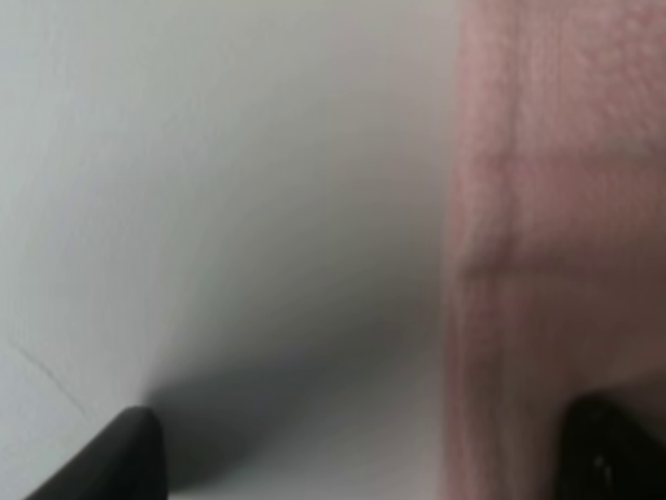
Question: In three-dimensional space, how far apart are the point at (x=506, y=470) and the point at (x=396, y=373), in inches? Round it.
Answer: Measured in 3D, the distance from the point at (x=506, y=470) to the point at (x=396, y=373) is 1 inch.

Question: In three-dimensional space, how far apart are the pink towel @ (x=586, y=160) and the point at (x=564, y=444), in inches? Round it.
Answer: Measured in 3D, the distance from the pink towel @ (x=586, y=160) to the point at (x=564, y=444) is 2 inches.

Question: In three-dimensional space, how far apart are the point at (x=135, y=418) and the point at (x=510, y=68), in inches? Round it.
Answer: Measured in 3D, the distance from the point at (x=135, y=418) to the point at (x=510, y=68) is 3 inches.

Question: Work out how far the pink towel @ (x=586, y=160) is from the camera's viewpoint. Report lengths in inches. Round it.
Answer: The picture puts the pink towel @ (x=586, y=160) at a depth of 4 inches.

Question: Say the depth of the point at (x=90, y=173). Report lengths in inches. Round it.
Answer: The point at (x=90, y=173) sits 5 inches from the camera.

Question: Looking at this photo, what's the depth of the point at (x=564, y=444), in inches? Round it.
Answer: The picture puts the point at (x=564, y=444) at a depth of 5 inches.

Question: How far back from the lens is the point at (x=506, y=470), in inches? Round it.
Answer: Looking through the camera, the point at (x=506, y=470) is about 5 inches away.

